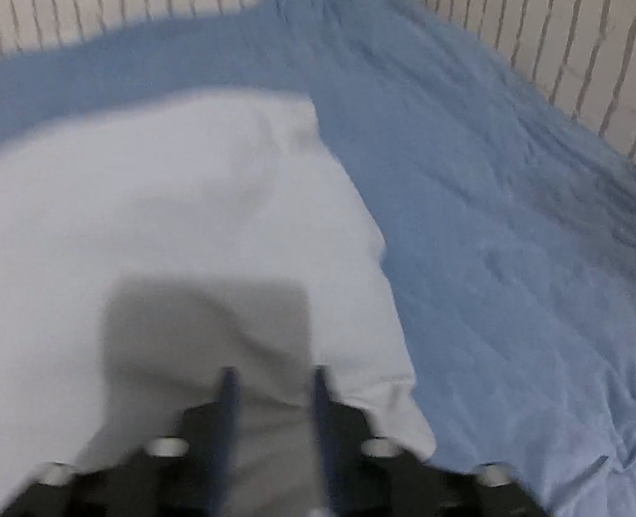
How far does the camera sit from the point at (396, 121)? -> About 0.523m from the camera.
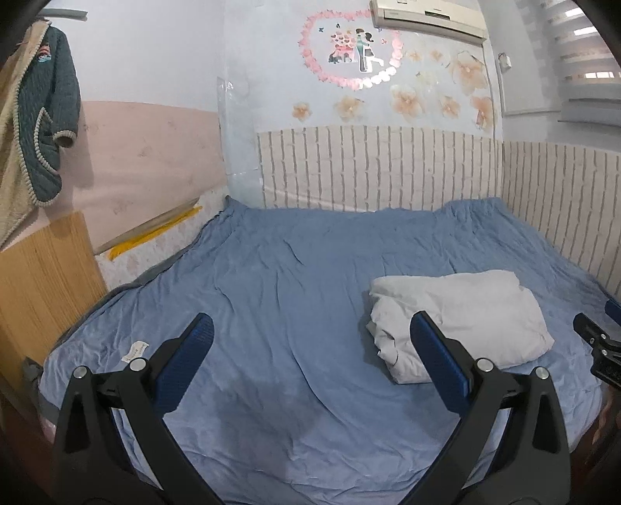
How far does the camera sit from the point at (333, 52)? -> About 1.224m from the camera.
